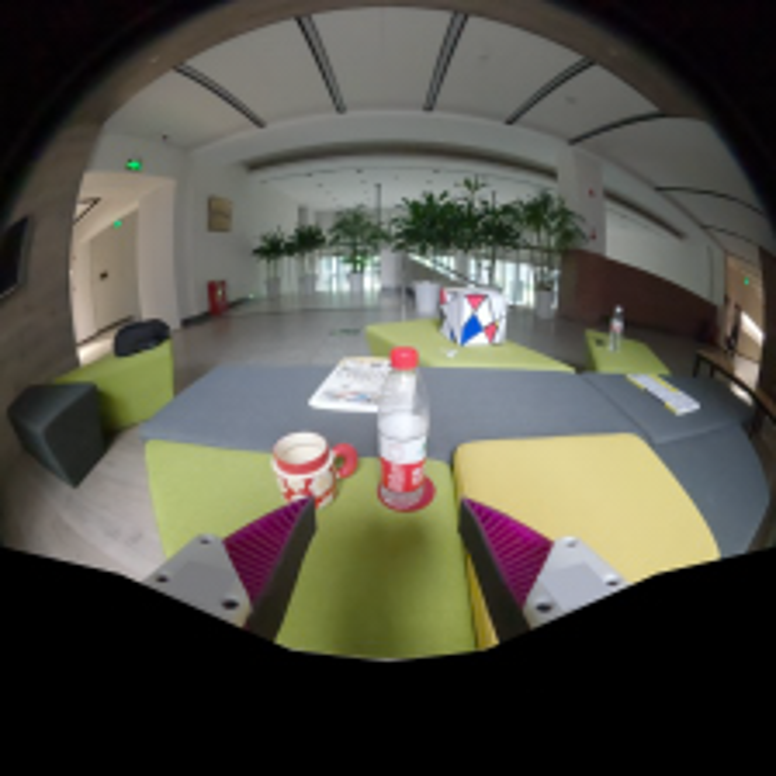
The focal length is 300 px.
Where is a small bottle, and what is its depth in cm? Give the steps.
Pixel: (403, 410)
Edge pixels: (379, 429), (427, 429)
Size in pixels = 427 − 379 = 48 px
Physical size ≈ 5.9 cm
Depth = focal length × physical size / size in pixels = 300 × 5.9 / 48 = 36.9 cm
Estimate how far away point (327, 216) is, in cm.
747.0
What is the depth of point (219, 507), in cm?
40.1
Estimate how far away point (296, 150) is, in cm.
405.2
